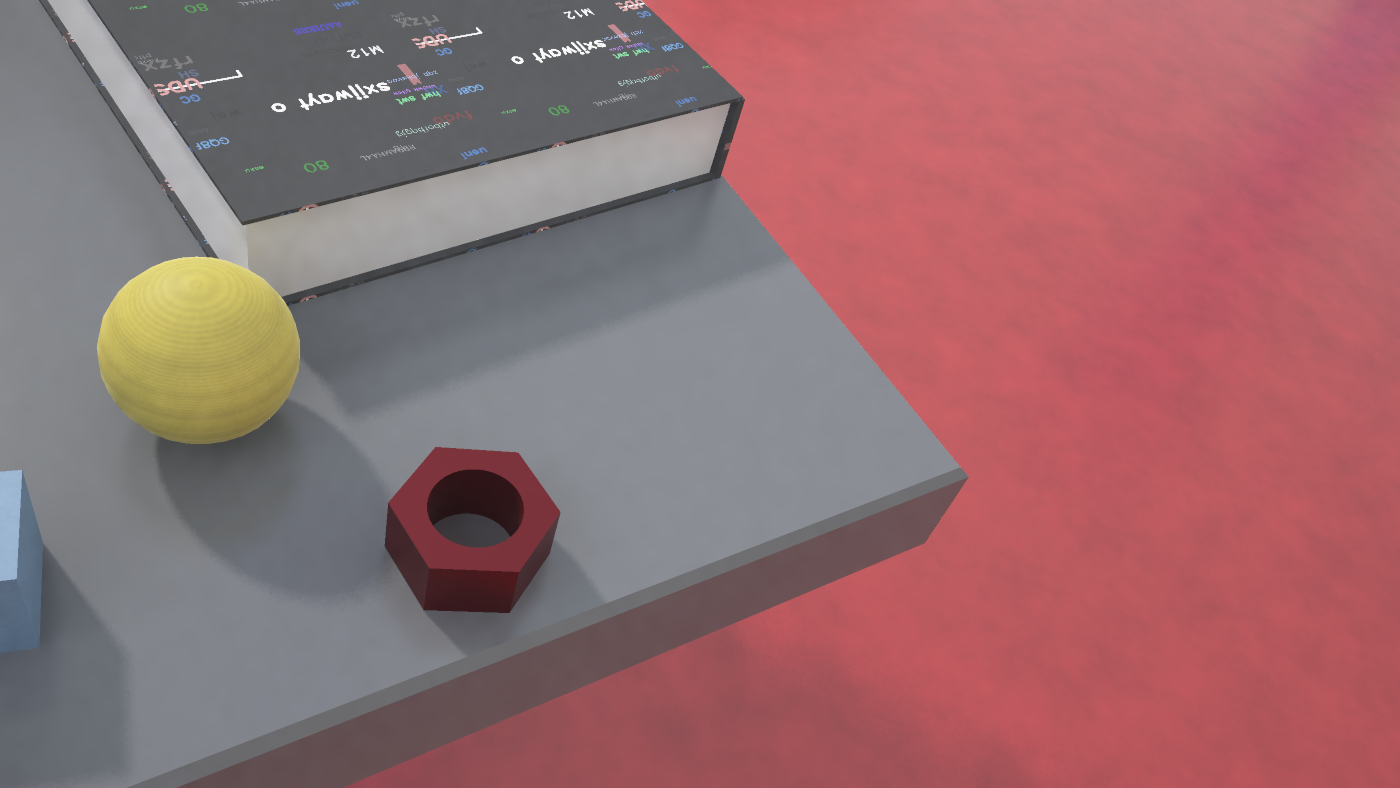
* **the point at (538, 503) depth (millimetres):** 209
* **distance camera to the ball seen at (198, 350) (millimetres):** 194
* **the point at (117, 31) range from camera (millimetres):** 248
